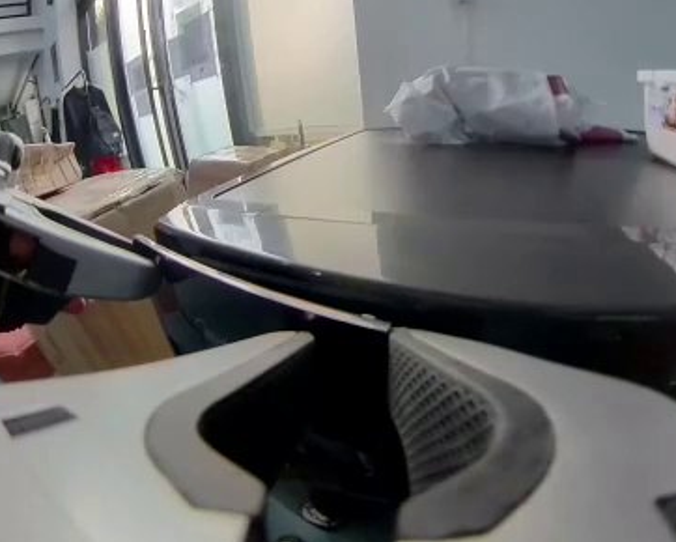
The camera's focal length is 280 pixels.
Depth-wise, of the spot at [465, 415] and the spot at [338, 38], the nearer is the spot at [465, 415].
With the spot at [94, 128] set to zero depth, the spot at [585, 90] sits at -46 inches.
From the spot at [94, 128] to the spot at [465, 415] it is 112 inches.
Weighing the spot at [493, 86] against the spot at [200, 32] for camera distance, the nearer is the spot at [493, 86].
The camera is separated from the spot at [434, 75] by 12 inches.
